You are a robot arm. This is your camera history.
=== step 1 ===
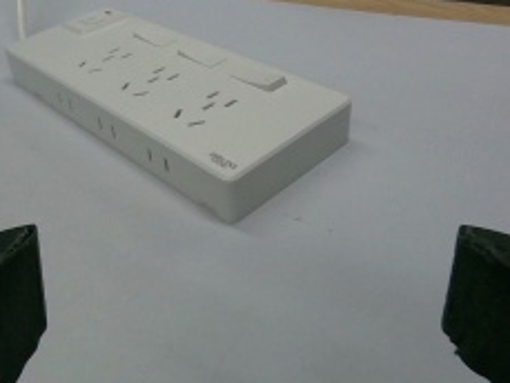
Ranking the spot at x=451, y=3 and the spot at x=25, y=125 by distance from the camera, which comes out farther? The spot at x=451, y=3 lies farther out.
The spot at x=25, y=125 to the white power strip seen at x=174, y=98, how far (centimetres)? It's about 10.0 cm.
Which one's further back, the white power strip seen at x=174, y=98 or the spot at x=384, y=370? the white power strip seen at x=174, y=98
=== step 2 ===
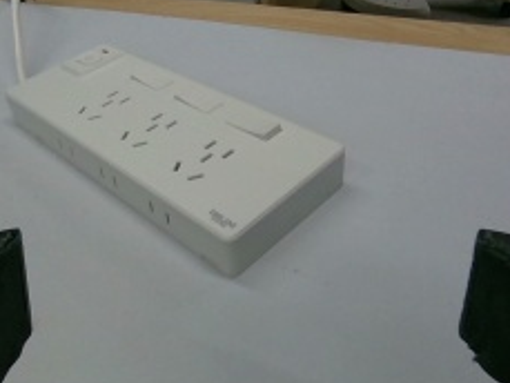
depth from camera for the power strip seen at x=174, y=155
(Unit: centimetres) I'd estimate 24.9 cm.
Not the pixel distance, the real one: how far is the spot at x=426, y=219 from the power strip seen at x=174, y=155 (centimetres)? Close to 12.8 cm.
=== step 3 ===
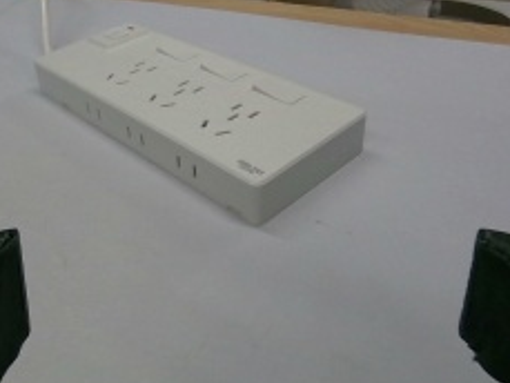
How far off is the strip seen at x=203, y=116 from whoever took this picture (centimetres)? It's 26.0 cm away.
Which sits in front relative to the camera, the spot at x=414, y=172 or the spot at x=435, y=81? Should be the spot at x=414, y=172.
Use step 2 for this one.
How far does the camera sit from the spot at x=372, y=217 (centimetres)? I'd say 24.6 cm.
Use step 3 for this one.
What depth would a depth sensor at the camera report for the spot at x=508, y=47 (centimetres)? Somewhere near 37.4 cm.
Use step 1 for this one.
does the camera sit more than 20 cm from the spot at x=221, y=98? yes
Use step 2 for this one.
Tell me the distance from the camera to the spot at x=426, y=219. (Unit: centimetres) Close to 24.3 cm.
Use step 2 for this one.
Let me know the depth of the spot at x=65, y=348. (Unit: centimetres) I'd estimate 19.1 cm.
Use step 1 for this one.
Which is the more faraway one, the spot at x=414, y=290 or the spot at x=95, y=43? The spot at x=95, y=43, it's more distant.
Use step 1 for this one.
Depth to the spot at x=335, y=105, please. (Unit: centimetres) About 23.6 cm.
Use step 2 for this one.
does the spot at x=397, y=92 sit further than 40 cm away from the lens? no
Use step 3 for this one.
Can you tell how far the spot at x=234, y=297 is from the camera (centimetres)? It's roughly 19.6 cm from the lens.
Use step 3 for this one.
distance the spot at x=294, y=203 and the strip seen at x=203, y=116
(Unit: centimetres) About 6.8 cm.
